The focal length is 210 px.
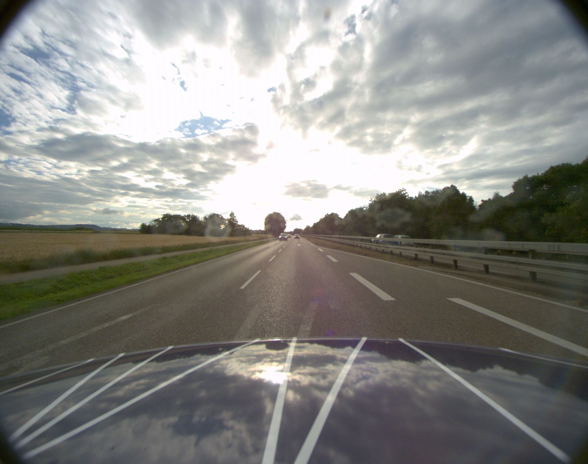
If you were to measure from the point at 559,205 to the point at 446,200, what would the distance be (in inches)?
588

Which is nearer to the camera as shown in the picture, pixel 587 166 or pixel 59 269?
pixel 59 269

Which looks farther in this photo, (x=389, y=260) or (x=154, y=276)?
(x=389, y=260)

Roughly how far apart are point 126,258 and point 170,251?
19.8 ft

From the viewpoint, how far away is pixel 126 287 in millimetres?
6951

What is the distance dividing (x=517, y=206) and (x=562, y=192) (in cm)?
448

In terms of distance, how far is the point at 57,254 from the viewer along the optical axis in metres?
13.5

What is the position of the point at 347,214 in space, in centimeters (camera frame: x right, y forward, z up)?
(1608, 6386, 601)

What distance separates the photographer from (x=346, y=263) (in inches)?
426

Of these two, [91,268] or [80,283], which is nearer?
[80,283]

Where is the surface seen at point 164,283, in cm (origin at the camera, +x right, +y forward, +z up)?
(-471, 742, -176)

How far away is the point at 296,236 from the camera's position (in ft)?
216

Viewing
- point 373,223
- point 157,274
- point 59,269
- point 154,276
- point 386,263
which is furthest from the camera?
point 373,223

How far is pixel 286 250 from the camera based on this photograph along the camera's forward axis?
19.3 m

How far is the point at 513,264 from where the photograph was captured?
18.3 ft

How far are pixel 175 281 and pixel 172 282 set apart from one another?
266 millimetres

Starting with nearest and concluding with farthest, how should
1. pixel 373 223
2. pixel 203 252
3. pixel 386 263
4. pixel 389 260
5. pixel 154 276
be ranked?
pixel 154 276 < pixel 386 263 < pixel 389 260 < pixel 203 252 < pixel 373 223

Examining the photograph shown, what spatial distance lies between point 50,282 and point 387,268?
14923 mm

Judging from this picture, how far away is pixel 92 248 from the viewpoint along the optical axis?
17.3 metres

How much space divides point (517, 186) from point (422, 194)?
25654 millimetres

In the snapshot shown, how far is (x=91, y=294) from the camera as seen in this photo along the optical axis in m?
6.06

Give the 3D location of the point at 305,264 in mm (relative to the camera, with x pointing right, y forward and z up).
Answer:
(548, 11054, -1606)

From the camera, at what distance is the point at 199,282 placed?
738 cm
